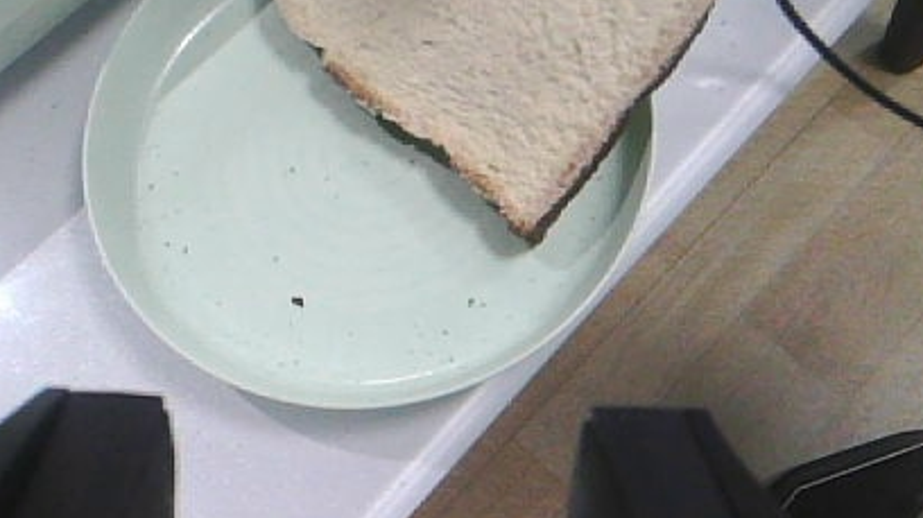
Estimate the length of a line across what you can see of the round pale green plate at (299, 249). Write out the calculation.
Physical size ≈ 17.4 cm
Edge pixels: (102, 77), (574, 311)
Size in pixels = √((574 - 102)² + (311 - 77)²) = 527 px
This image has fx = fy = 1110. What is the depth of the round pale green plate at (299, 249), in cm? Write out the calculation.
Distance = focal length × physical size / size in pixels = 1110 × 17.4 / 527 = 36.6 cm
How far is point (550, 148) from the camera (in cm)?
33.8
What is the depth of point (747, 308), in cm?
106.8
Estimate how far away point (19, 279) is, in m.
0.375
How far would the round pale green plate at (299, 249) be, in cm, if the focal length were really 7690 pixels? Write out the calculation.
Distance = focal length × physical size / size in pixels = 7690 × 17.4 / 527 = 253.9 cm
